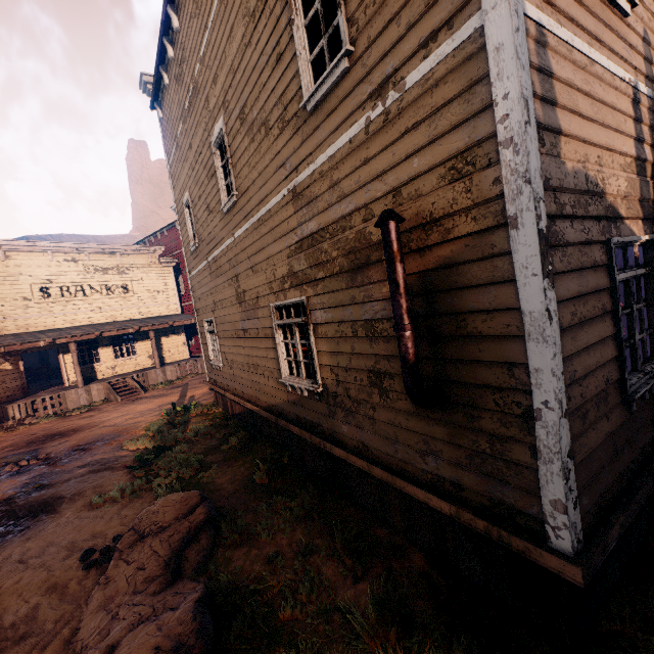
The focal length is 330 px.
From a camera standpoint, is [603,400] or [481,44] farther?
[603,400]

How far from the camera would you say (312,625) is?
10.8 feet

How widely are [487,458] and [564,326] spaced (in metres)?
1.31

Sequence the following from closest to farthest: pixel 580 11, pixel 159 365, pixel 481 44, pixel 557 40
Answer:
pixel 481 44, pixel 557 40, pixel 580 11, pixel 159 365

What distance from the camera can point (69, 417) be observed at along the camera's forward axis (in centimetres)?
1487

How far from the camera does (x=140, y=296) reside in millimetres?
21406

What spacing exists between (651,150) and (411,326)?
381cm

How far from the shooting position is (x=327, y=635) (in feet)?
10.5

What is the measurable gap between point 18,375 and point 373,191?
68.8 ft

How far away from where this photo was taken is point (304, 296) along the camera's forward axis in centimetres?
512

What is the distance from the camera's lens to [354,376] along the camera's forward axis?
4422 millimetres

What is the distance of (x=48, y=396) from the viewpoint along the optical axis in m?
15.9

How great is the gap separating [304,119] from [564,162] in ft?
10.5

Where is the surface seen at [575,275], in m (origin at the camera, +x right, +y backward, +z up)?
(2.02, -2.66, 0.42)

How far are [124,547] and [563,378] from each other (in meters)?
5.79

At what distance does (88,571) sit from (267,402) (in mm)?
3869

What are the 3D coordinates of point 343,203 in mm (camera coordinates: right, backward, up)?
(206, -3992, 1503)

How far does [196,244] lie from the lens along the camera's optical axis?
33.6 ft

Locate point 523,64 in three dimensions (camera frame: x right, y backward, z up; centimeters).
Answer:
(135, -224, 180)

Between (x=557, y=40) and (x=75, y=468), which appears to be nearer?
(x=557, y=40)

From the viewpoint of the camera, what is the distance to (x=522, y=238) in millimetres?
2352

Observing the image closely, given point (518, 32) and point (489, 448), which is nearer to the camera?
point (518, 32)

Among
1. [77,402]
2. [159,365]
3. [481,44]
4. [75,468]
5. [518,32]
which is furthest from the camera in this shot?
[159,365]
